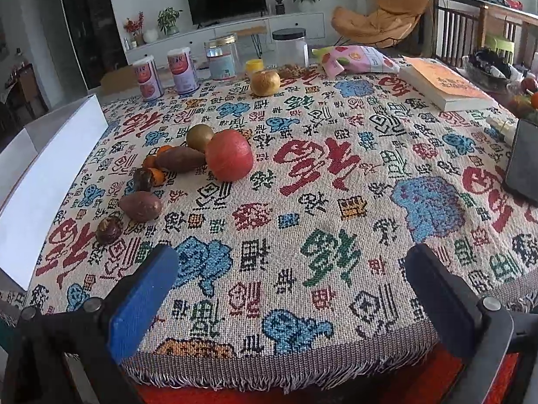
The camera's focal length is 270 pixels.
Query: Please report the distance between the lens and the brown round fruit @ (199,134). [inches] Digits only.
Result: 15.9
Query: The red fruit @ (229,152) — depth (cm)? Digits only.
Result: 32.8
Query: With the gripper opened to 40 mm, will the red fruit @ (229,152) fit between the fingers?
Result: nope
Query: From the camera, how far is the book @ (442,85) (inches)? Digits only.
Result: 18.8
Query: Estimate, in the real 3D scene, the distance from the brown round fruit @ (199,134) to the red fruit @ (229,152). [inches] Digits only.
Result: 4.2
